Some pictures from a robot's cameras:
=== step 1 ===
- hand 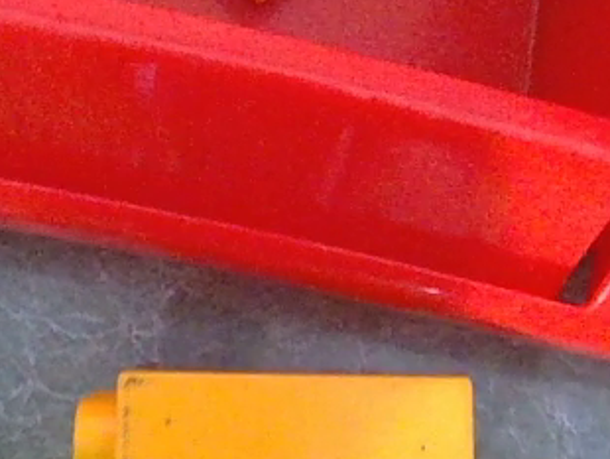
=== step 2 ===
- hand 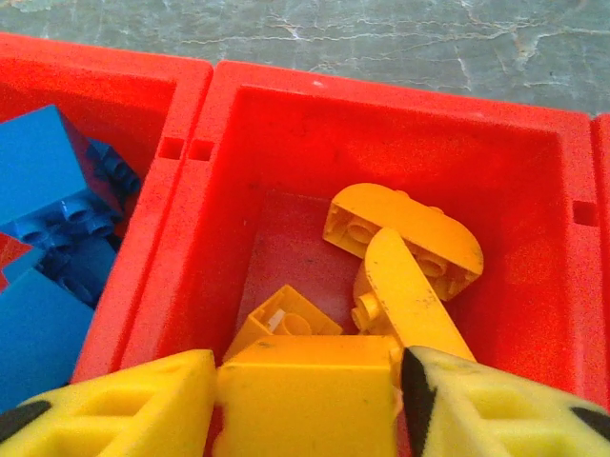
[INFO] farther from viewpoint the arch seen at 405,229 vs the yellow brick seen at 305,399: the arch
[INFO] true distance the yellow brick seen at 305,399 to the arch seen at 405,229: 3.4 in
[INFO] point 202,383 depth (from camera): 3.5 in
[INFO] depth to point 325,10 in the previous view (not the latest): 4.8 in
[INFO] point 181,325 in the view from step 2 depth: 4.2 in
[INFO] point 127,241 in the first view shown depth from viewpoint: 3.3 in
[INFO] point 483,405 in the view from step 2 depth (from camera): 2.8 in
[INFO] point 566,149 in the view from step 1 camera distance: 3.0 in
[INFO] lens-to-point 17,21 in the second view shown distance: 9.2 in
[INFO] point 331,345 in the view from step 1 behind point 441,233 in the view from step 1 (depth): 1.3 in
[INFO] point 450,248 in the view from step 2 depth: 5.7 in
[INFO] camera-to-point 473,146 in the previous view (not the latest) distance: 3.0 in
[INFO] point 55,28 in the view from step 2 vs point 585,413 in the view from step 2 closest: point 585,413 in the view from step 2
